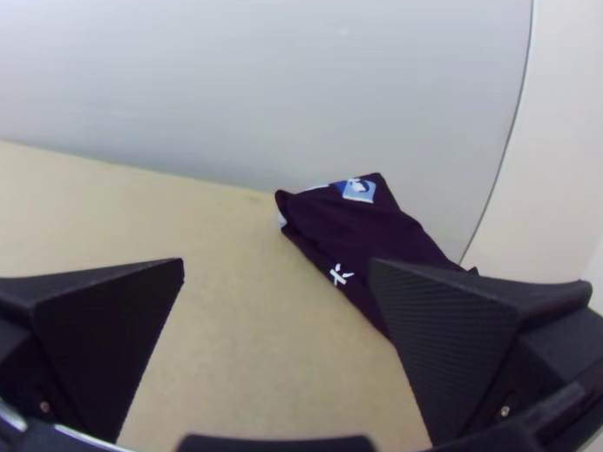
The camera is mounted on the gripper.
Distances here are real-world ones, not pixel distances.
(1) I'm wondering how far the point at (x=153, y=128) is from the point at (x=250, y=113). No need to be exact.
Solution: 203 millimeters
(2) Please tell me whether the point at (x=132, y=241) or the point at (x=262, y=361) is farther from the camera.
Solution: the point at (x=132, y=241)
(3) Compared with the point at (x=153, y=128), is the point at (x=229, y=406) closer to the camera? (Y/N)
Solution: Y
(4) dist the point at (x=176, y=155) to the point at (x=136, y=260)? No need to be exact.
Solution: 320 millimeters
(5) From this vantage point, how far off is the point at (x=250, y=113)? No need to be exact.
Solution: 539 millimeters
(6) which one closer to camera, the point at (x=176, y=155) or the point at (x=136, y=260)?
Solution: the point at (x=136, y=260)
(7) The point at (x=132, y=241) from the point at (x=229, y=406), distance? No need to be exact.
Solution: 244 millimeters
